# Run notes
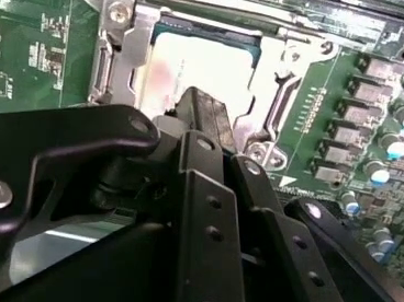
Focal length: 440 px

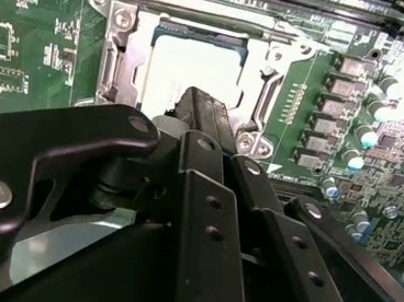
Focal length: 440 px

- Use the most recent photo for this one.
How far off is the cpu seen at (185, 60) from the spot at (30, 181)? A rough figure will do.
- Around 13 centimetres.
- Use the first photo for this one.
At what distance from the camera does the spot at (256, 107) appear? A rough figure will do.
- Around 18 centimetres.
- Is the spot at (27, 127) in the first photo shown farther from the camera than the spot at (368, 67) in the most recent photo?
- No.
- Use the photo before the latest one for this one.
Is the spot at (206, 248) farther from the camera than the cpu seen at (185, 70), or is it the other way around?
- The cpu seen at (185, 70).
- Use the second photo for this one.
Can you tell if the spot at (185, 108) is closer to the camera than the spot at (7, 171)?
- No.
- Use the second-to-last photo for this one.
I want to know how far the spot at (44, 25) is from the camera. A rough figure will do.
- Around 17 centimetres.
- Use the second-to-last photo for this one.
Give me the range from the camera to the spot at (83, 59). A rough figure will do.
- Around 18 centimetres.
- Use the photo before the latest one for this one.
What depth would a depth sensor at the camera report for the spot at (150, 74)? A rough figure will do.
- Around 17 centimetres.
